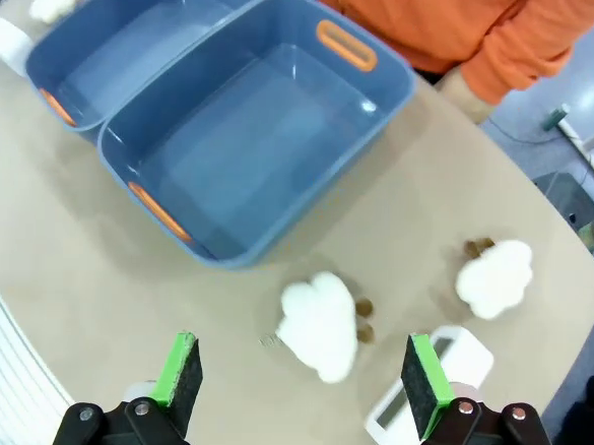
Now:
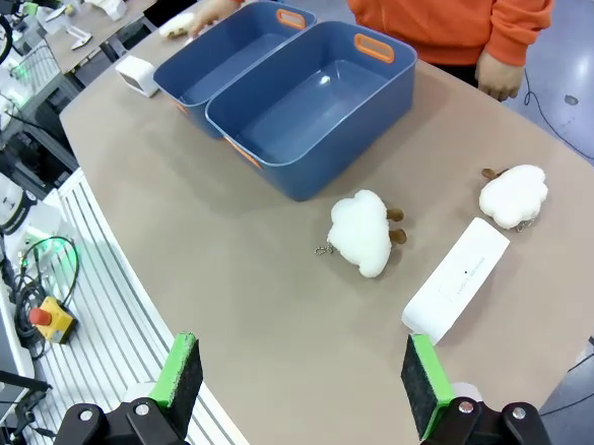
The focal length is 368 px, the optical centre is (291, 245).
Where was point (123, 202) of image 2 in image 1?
[1, 244]
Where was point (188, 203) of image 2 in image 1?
[84, 258]
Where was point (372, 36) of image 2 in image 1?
[344, 27]
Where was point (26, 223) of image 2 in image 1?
out of view
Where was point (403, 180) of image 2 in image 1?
[368, 245]
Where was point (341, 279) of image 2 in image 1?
[294, 378]
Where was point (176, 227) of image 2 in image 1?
[73, 292]
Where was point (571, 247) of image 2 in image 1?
[537, 328]
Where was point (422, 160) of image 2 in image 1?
[393, 216]
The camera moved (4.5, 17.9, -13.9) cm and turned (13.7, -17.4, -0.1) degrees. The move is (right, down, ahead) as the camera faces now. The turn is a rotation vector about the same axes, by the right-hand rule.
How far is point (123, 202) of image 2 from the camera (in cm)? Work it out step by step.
Match in image 1: (1, 244)
Lens distortion: too large to triangulate
Estimated depth ≈ 61.2 cm
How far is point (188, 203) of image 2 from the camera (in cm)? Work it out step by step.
Match in image 1: (84, 258)
Lens distortion: too large to triangulate
Estimated depth ≈ 56.5 cm
